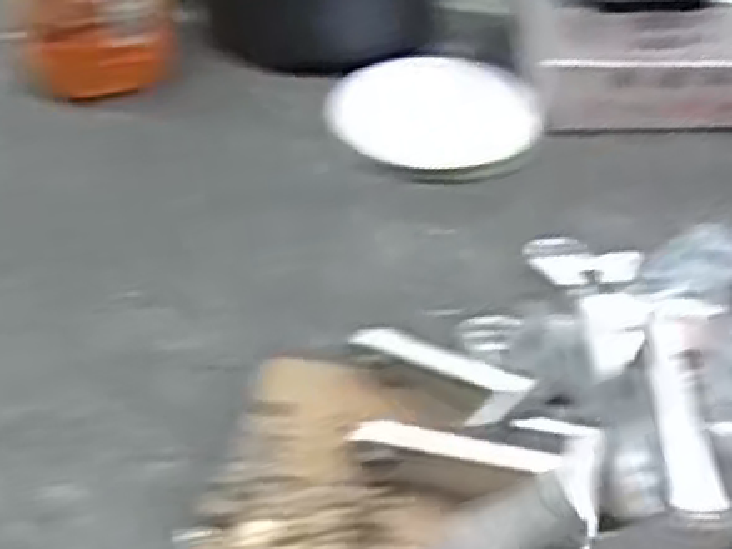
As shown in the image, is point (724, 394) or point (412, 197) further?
point (412, 197)

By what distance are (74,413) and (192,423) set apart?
5.4 centimetres

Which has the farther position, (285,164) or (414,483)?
(285,164)

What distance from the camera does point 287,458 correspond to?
1.820 ft

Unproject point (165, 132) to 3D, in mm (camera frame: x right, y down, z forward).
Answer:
(-118, -85, 765)

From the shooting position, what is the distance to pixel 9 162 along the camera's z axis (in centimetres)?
75.0

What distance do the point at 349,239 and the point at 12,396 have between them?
189mm

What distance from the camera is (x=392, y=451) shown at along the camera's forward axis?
52.8 centimetres

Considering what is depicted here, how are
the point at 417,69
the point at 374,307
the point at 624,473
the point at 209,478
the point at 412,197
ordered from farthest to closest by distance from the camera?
1. the point at 417,69
2. the point at 412,197
3. the point at 374,307
4. the point at 209,478
5. the point at 624,473

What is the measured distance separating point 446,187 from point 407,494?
0.775 ft

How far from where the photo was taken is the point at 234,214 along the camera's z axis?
0.708 m

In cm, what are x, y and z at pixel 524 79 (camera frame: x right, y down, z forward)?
(9.8, -12.1, 77.0)

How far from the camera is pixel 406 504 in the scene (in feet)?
1.734

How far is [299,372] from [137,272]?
0.409 feet

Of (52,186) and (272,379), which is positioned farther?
(52,186)

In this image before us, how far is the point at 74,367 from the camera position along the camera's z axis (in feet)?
1.980

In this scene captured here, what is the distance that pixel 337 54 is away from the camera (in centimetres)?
82.9

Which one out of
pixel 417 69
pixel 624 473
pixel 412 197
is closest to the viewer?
pixel 624 473

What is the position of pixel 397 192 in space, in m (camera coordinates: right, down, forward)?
(0.018, -0.046, 0.711)

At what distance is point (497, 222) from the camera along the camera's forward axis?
0.702m

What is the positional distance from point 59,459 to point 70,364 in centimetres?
5.9

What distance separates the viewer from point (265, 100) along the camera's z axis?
779 millimetres

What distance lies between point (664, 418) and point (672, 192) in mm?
314
